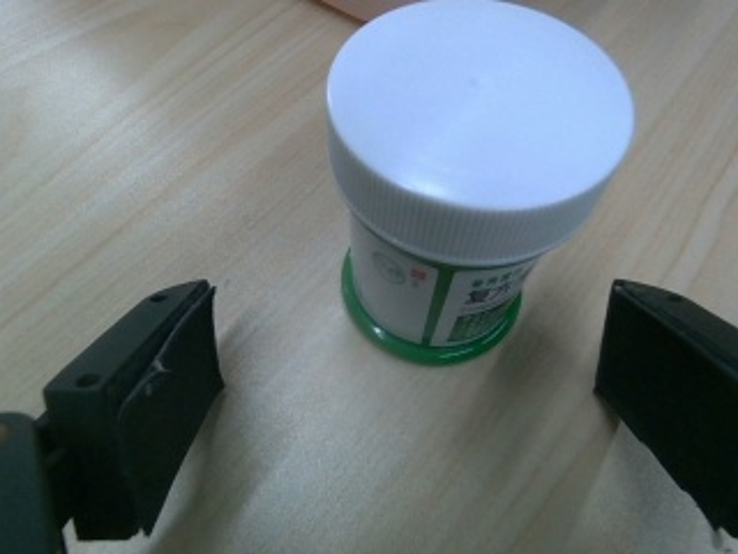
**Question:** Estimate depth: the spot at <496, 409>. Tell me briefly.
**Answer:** Its depth is about 101 mm.

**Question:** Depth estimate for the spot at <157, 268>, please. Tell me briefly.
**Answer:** Looks like 114 mm.

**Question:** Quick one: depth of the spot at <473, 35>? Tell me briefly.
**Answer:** Roughly 72 mm.

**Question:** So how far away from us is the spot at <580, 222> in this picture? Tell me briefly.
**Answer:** Maybe 65 mm.

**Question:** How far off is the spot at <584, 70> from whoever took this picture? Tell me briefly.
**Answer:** Roughly 68 mm.

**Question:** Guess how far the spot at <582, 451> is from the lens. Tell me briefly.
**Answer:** Approximately 98 mm.

